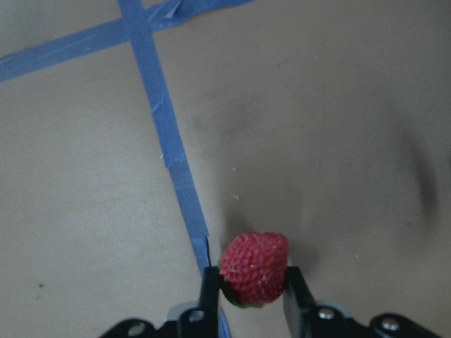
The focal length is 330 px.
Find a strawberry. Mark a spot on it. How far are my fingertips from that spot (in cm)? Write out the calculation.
Where the fingertips would meet: at (251, 287), depth ≈ 16.0 cm
Strawberry: at (252, 269), depth ≈ 13.8 cm
Forward = object depth - fingertip depth = 13.8 - 16.0 = -2.2 cm
Right of the fingertips ≈ -0.1 cm
Down from the fingertips ≈ -1.6 cm
Total distance = sqrt(forward^2 + right^2 + down^2) = sqrt((-2.2)^2 + (-0.1)^2 + (-1.6)^2) = 2.7 cm
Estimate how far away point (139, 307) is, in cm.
17.8
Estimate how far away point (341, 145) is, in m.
0.148
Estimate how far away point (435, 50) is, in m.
0.135
